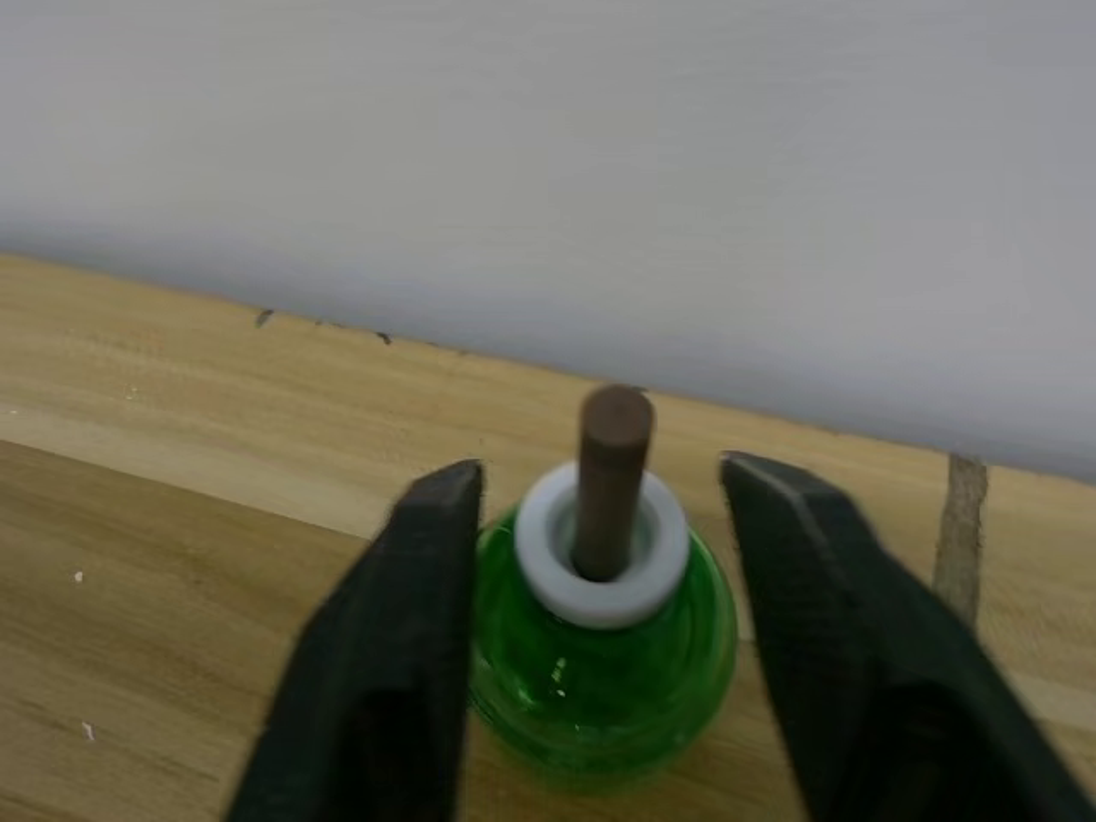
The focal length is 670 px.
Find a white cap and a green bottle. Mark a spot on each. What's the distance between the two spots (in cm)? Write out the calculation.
White cap: pixel (619, 603), depth ≈ 8.4 cm
Green bottle: pixel (600, 677), depth ≈ 9.4 cm
Difference in the image plane ≈ 1.3 cm
Depth difference = 9.4 - 8.4 = 1.0 cm
Total distance = sqrt(difference in the image plane^2 + depth difference^2) = sqrt(1.3^2 + 1.0^2) = 1.6 cm
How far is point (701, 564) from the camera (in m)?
0.10
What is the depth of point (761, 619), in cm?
7.9
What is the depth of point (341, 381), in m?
0.18
